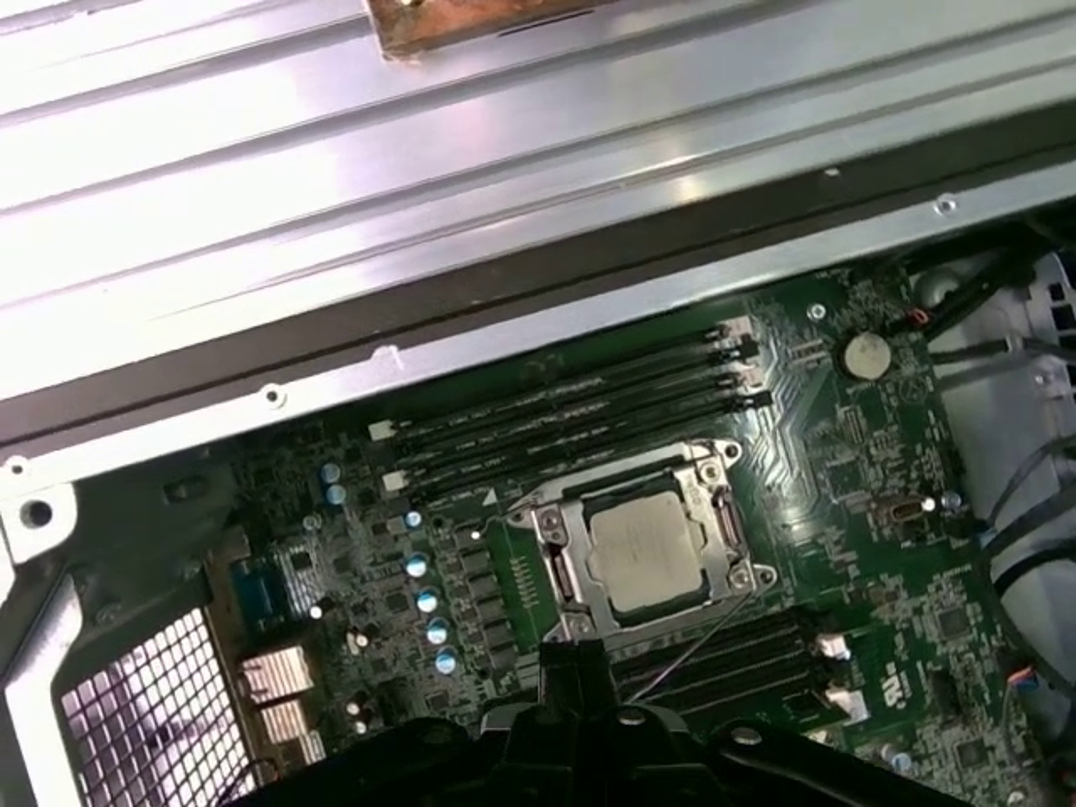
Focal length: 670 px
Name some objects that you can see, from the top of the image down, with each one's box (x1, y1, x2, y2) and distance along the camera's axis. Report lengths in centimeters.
- green motherboard: [230, 266, 1032, 805], 28.3 cm
- silver CPU processor: [509, 440, 777, 647], 27.2 cm

